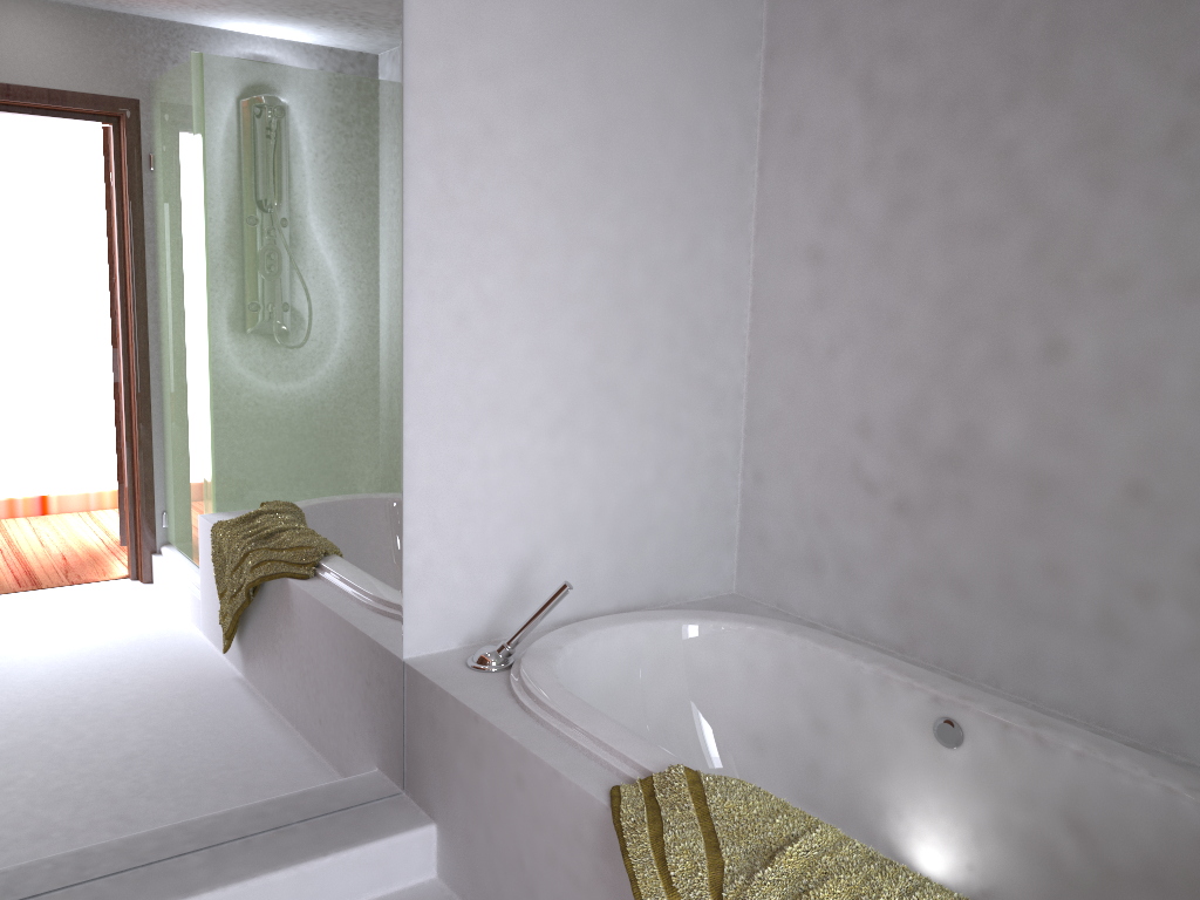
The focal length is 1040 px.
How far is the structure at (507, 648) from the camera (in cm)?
239.1
